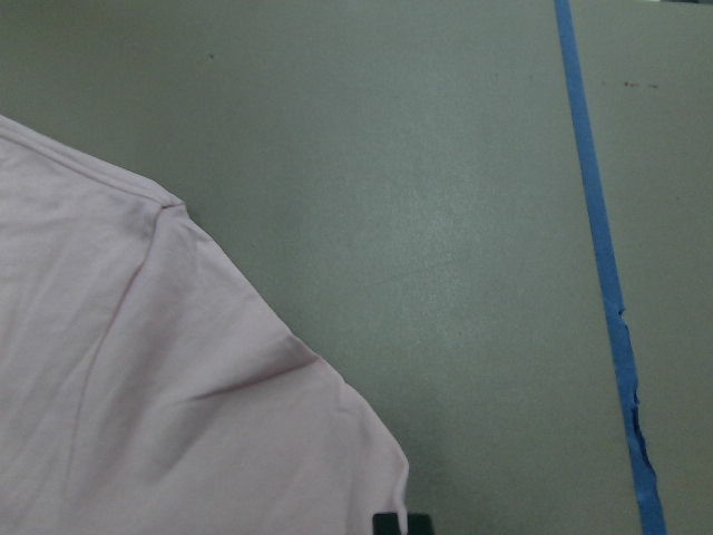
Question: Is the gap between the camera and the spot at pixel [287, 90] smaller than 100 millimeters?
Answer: No.

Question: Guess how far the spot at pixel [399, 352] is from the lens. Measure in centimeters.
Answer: That's 23.2 centimeters.

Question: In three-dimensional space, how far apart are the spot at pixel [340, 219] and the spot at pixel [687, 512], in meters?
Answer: I'd say 0.197 meters.

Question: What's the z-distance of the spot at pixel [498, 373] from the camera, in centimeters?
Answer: I'd estimate 23.0 centimeters.

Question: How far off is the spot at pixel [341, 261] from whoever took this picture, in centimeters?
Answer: Approximately 25.0 centimeters.

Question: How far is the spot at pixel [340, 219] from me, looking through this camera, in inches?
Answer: Roughly 10.2 inches.

